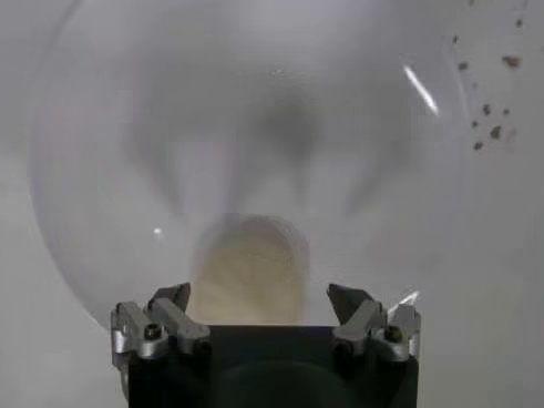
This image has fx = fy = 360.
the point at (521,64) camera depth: 30.8 centimeters
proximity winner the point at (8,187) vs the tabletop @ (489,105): the point at (8,187)
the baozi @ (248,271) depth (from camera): 28.7 centimeters
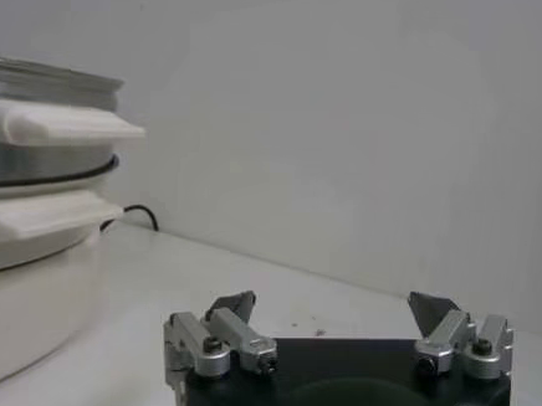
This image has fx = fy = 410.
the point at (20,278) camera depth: 29.1 centimeters
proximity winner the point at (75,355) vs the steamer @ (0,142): the steamer @ (0,142)
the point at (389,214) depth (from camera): 53.2 centimeters
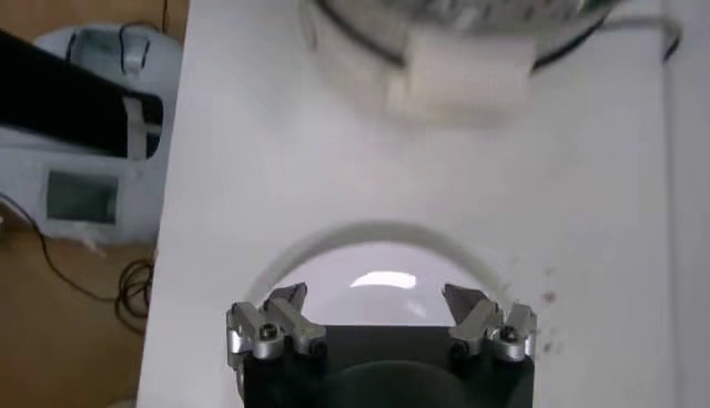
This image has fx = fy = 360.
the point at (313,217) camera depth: 40.0 centimeters
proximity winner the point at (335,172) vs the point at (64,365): the point at (335,172)
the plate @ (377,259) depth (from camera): 39.3 centimeters
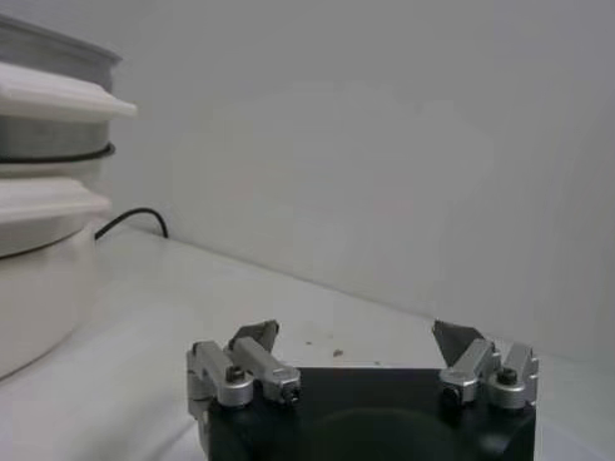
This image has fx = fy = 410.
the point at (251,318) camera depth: 43.3 centimeters
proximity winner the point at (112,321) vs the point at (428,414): the point at (428,414)
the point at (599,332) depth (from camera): 45.1 centimeters
